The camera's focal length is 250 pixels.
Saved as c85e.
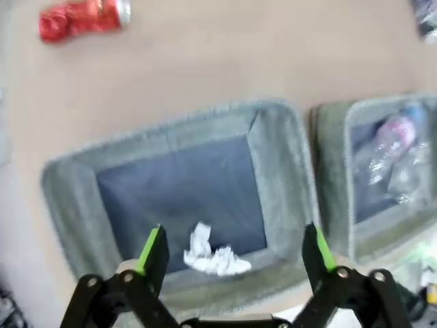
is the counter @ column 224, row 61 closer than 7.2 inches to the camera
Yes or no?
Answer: No.
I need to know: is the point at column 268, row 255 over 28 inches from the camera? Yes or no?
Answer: No.
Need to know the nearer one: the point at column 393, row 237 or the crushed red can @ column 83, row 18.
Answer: The crushed red can @ column 83, row 18.
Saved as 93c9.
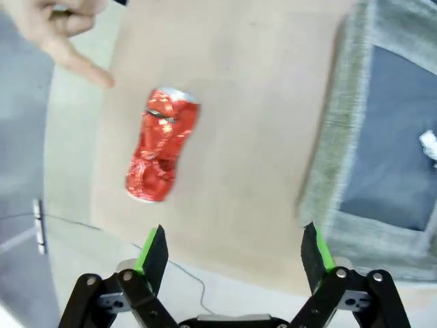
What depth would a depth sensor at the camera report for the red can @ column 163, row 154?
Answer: Approx. 10.2 inches.
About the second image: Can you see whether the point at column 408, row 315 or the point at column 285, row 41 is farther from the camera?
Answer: The point at column 408, row 315.
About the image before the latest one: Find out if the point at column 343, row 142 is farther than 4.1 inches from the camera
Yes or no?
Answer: Yes.
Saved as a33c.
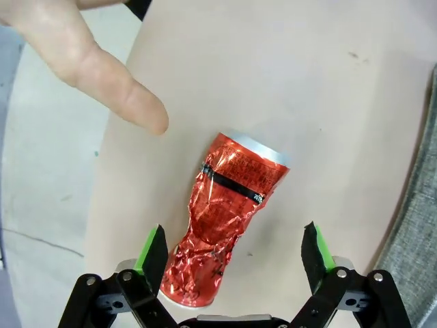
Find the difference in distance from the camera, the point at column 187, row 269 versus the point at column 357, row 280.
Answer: Approx. 2.7 inches.
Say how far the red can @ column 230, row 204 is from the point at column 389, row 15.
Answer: Approx. 8.9 inches.
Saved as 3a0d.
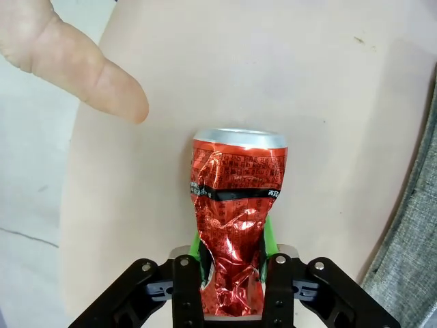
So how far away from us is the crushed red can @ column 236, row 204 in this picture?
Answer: Approx. 4.8 inches.
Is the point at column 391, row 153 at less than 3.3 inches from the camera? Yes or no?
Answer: No.
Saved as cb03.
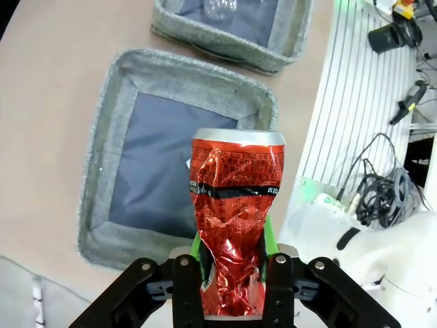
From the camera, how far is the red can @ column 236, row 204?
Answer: Approx. 4.7 inches.
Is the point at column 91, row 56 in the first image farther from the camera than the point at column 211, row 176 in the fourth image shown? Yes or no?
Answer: Yes.
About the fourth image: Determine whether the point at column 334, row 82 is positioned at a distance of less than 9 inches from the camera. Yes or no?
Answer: Yes.
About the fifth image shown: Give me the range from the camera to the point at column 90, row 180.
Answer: Approx. 11.4 inches.
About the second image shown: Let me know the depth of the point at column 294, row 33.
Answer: Approx. 9.5 inches.
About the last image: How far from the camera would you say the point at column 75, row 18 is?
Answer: Approx. 12.1 inches.
